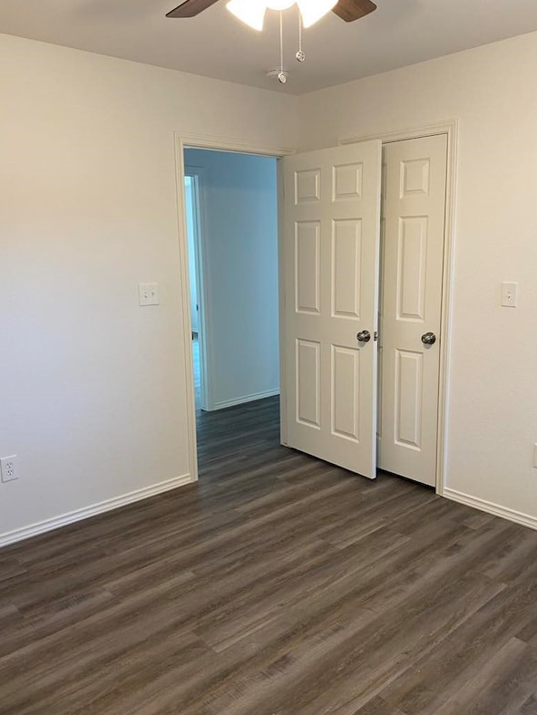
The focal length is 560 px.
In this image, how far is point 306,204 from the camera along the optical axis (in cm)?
357

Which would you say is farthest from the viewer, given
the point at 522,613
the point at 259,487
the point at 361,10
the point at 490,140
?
the point at 259,487

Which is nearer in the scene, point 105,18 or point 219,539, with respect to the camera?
point 105,18

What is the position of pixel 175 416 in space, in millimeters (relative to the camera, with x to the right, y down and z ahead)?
(-561, 355, 3408)

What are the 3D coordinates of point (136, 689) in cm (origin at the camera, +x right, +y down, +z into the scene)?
(-44, 112, 192)

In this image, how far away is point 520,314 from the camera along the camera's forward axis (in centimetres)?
277

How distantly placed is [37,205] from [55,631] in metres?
1.90

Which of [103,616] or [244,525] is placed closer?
[103,616]

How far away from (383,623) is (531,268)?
5.77ft

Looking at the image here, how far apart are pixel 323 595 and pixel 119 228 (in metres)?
2.08

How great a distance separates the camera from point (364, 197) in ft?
10.5

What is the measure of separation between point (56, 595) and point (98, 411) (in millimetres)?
970

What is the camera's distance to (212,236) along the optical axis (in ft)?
15.9

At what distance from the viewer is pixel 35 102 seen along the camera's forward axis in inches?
105

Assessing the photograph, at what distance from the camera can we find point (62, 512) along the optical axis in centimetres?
302

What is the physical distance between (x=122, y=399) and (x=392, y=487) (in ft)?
5.49

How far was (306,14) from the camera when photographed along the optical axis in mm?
1758

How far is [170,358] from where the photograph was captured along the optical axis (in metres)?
3.33

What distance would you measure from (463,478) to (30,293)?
2.50m

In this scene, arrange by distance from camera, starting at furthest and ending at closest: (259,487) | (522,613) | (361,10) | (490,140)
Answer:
(259,487)
(490,140)
(522,613)
(361,10)

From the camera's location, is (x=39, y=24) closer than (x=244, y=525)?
Yes

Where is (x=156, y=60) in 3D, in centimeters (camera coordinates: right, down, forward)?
(-59, -156, 292)

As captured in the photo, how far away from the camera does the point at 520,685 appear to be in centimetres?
189
